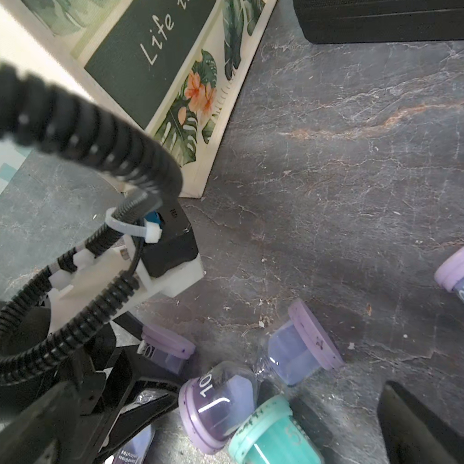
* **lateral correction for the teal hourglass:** Right.
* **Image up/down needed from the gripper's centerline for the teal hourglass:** Down.
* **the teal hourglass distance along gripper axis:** 0.036 m.
